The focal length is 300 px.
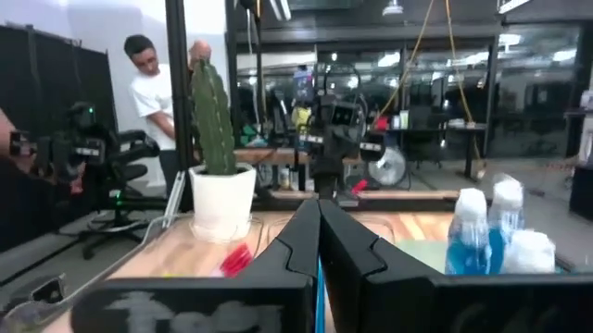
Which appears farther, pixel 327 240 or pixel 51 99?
pixel 51 99

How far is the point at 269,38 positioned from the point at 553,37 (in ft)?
13.822

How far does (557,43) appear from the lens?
4403 mm

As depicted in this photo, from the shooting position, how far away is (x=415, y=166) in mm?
5053

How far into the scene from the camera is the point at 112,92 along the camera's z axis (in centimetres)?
334.0

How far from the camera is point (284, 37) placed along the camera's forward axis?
4524mm

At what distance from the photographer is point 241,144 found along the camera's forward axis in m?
2.074

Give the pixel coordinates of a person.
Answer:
(158,92)

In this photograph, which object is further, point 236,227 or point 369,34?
point 369,34

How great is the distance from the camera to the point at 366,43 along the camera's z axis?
4496 millimetres

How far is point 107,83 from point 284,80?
2.226 meters

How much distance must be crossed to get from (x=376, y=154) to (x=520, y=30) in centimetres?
531.3

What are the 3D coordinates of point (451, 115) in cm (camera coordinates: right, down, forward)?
(244.7, -77.6, 467.9)

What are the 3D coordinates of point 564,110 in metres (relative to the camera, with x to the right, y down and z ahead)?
(4.166, -0.837, 4.595)

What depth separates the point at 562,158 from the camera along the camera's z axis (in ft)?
15.522

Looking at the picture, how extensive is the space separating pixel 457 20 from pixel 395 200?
470.1cm

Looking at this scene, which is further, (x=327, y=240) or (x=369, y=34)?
(x=369, y=34)

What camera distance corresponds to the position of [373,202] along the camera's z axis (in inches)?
31.38
